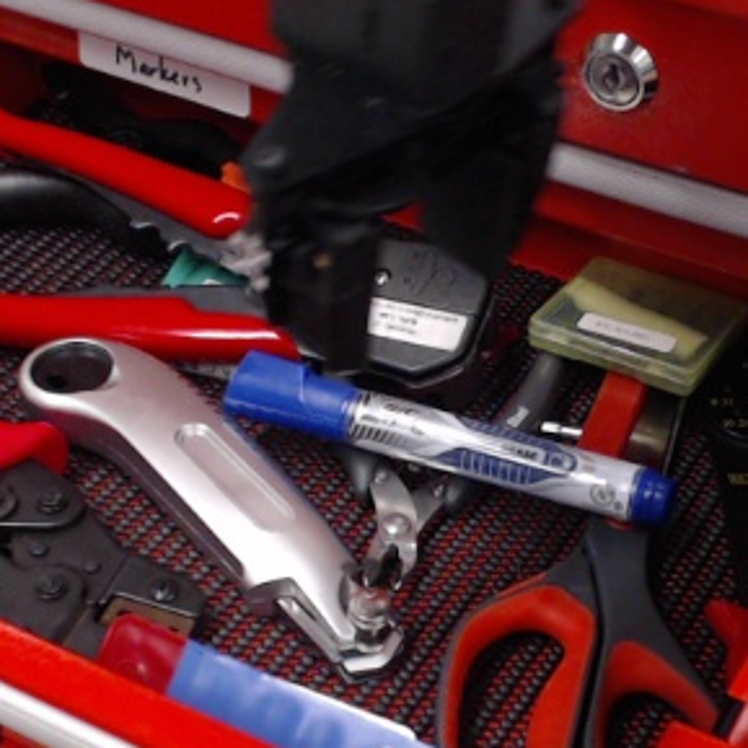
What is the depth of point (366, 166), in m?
0.338
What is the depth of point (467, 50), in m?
0.316
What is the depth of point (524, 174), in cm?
37.1
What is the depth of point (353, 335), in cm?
34.8
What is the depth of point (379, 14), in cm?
31.1
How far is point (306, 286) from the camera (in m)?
0.333
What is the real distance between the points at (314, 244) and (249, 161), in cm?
2.4
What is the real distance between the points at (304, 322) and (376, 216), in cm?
3.2
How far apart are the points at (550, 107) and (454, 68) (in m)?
0.047
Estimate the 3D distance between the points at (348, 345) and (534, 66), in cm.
7.7
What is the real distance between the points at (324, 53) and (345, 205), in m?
0.033
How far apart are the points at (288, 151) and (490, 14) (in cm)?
4.9
